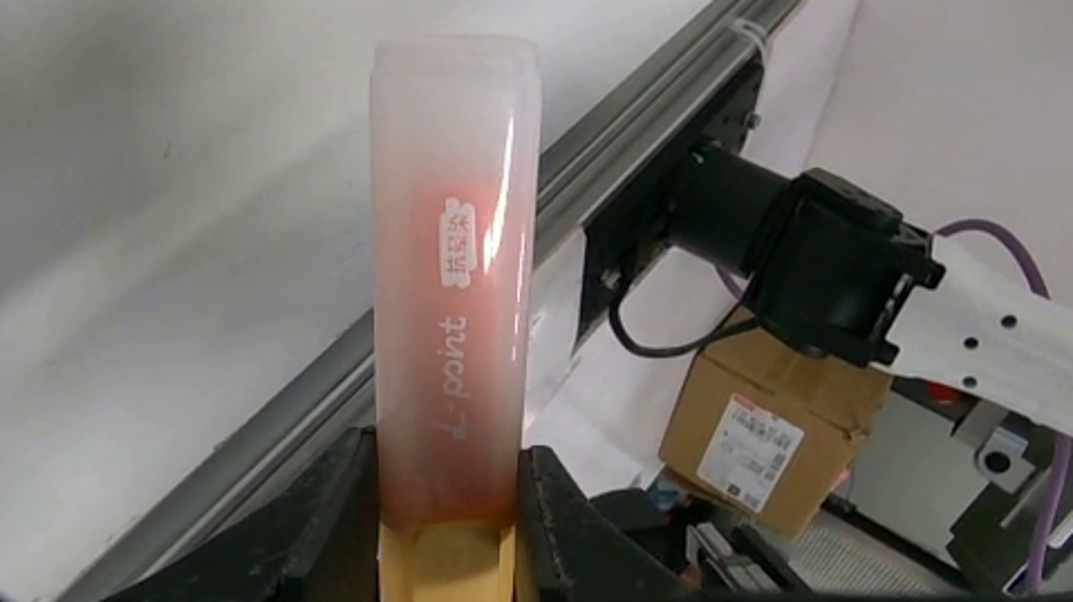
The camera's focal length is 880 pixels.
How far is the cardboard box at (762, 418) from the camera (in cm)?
81.2
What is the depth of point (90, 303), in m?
0.215
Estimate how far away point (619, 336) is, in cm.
55.9
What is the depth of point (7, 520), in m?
0.228
